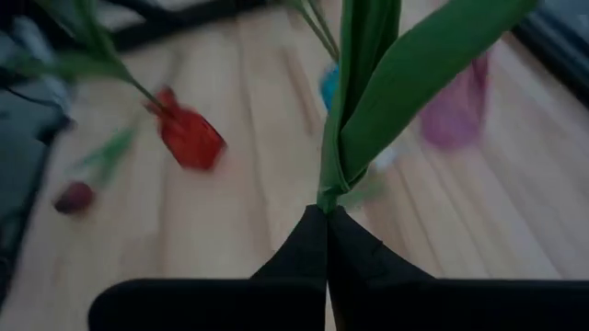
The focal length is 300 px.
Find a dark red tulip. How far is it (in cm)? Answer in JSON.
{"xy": [75, 201], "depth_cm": 39.1}
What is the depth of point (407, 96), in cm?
8.8
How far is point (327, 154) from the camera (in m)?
0.105
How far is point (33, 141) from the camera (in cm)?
48.8
